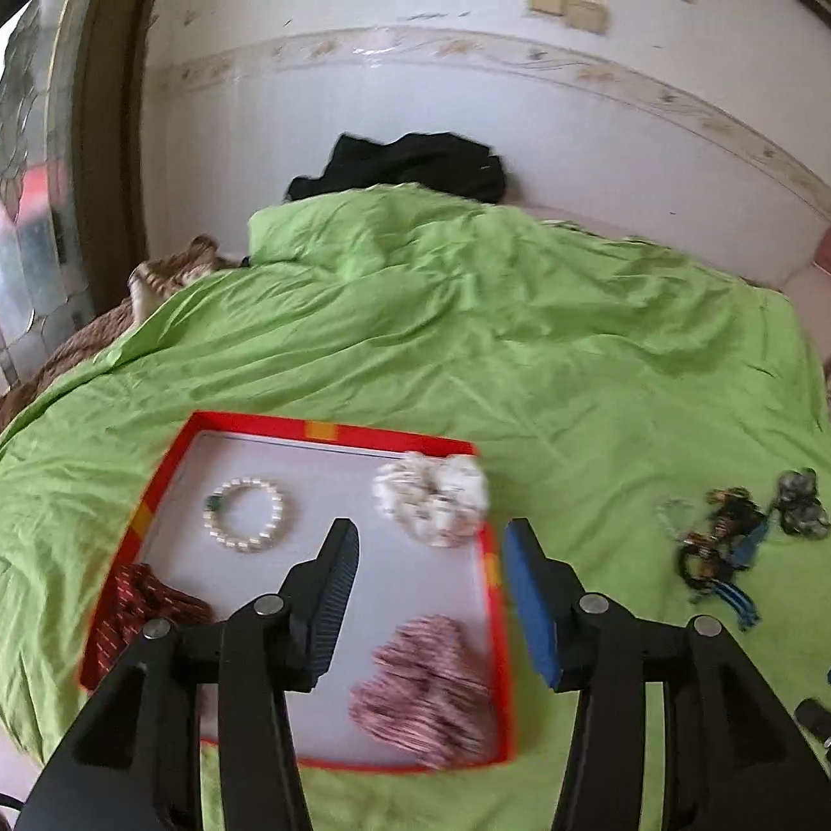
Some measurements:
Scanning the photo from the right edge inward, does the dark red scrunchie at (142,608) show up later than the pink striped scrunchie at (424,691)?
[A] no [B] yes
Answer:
[B]
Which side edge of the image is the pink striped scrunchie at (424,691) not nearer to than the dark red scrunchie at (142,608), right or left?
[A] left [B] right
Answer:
[A]
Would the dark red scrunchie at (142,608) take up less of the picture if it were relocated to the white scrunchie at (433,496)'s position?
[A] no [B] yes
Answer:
[B]
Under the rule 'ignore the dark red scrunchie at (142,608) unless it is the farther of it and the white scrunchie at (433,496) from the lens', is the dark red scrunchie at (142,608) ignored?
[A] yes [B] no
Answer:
[A]
